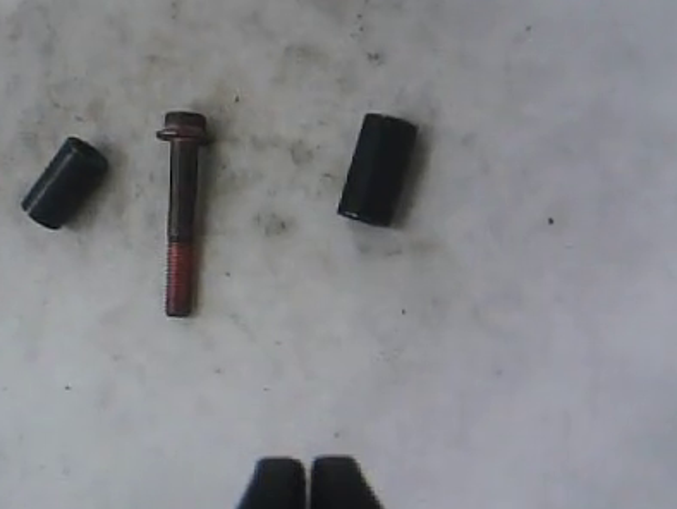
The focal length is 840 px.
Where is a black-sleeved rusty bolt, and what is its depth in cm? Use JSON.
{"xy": [186, 128], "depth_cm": 30.0}
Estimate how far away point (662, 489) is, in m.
0.23
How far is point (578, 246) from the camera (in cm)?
24.8
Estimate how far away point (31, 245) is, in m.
0.35
